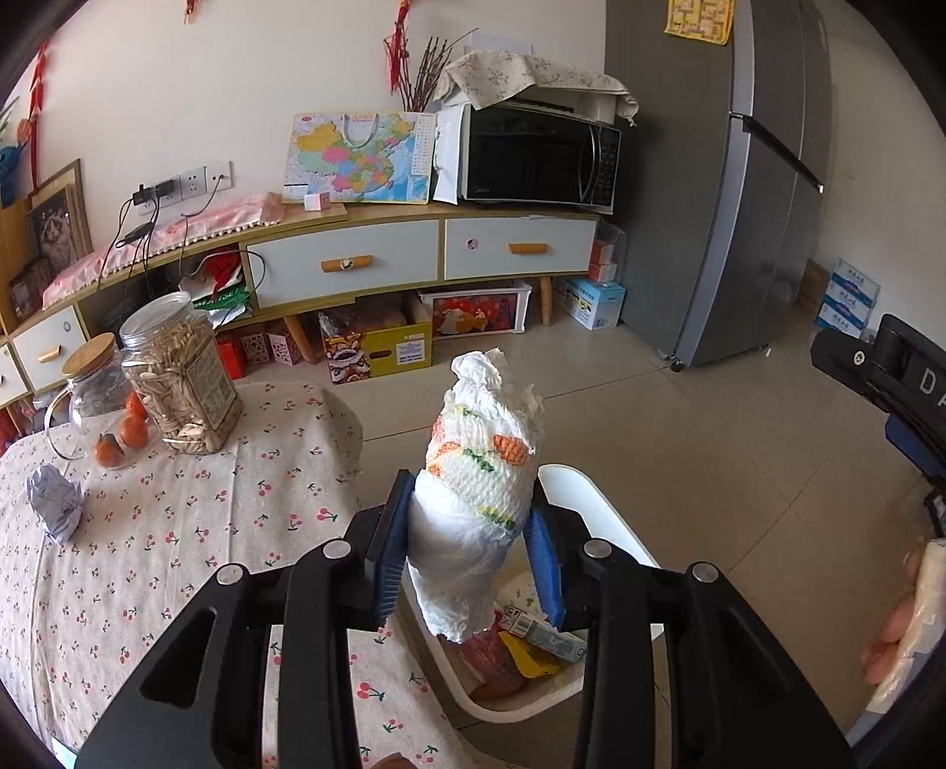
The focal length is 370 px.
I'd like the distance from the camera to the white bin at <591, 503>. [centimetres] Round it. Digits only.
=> 37
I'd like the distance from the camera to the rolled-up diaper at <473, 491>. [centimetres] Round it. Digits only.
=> 10
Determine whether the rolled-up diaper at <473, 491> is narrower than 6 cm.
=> yes
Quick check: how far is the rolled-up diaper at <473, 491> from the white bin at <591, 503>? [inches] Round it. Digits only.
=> 13
